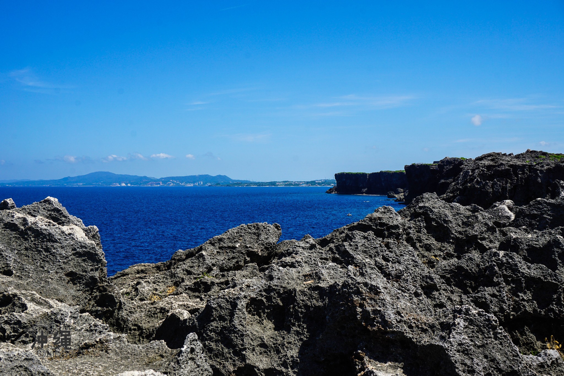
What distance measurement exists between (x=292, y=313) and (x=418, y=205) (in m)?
7.20

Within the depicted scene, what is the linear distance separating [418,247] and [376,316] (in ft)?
17.1

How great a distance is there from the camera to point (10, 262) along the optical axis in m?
9.41

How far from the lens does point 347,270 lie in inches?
361

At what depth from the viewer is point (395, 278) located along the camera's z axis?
8172 millimetres

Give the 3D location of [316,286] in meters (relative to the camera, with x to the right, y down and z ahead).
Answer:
(0.73, 2.08, 8.05)

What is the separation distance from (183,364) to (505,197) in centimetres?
2608

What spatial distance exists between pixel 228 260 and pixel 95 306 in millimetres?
5100

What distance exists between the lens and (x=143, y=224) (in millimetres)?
65188

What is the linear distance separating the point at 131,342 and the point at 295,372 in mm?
4410

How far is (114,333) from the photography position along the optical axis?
7.57 meters

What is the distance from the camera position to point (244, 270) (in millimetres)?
12812

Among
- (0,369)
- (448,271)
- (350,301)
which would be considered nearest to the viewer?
(0,369)

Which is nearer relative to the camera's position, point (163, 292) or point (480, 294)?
point (480, 294)

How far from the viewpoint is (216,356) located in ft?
23.2

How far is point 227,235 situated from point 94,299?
5.59 meters

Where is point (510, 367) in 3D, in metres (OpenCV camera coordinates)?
(3.47, 2.72, 5.80)

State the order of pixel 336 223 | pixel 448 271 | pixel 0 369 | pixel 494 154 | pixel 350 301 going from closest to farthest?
1. pixel 0 369
2. pixel 350 301
3. pixel 448 271
4. pixel 494 154
5. pixel 336 223

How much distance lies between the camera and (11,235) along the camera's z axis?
9.84 meters

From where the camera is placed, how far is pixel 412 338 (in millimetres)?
6430

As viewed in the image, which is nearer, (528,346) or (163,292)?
(528,346)

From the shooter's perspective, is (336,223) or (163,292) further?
(336,223)

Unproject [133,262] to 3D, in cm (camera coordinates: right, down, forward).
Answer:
(-1370, 691, 3531)
